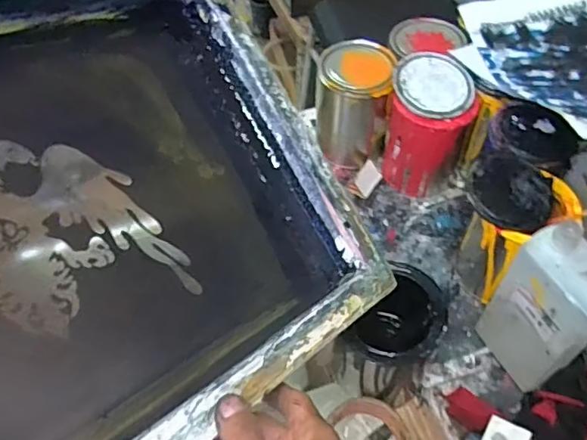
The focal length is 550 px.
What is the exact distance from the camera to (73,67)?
0.445 meters

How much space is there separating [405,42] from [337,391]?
0.476 meters

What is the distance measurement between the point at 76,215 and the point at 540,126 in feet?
1.754

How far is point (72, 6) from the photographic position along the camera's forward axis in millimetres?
439

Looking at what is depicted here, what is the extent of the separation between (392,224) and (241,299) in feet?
1.194

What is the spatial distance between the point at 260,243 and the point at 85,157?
149mm

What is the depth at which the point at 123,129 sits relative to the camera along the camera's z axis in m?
0.448

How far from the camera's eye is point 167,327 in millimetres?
404

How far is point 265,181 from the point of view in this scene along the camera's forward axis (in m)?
0.496

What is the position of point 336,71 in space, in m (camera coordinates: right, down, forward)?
(0.059, -0.202, 0.752)

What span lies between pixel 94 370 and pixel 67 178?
0.137 meters

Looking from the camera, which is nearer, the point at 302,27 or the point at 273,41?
the point at 302,27

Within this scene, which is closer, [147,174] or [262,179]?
[147,174]

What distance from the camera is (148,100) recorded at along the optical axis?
1.548 ft

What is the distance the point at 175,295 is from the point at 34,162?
0.445ft

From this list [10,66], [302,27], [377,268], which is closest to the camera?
[10,66]

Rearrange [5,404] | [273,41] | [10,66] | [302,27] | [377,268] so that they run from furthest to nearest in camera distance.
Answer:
1. [273,41]
2. [302,27]
3. [377,268]
4. [10,66]
5. [5,404]

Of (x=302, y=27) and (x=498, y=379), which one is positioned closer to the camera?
(x=498, y=379)

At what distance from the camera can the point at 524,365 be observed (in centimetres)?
59.6

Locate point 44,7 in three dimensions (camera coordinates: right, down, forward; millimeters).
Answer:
(-186, -159, 426)

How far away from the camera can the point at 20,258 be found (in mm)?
370

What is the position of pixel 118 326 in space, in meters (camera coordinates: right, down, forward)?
(-0.119, 0.073, 0.386)

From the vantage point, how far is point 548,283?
0.498 metres
